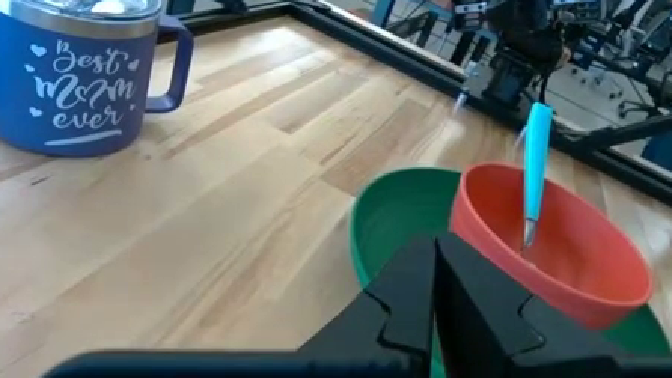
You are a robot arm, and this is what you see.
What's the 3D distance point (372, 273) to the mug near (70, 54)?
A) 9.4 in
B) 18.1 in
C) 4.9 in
A)

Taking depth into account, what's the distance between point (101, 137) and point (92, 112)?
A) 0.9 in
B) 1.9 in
A)

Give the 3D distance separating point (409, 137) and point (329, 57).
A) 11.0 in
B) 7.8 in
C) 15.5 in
B)

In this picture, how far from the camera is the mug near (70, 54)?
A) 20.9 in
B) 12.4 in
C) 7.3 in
B)

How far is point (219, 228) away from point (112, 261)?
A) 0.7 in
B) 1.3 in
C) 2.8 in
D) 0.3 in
C)

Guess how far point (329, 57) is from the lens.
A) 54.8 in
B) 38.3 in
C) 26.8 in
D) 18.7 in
C)

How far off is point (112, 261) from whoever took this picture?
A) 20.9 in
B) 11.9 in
B)

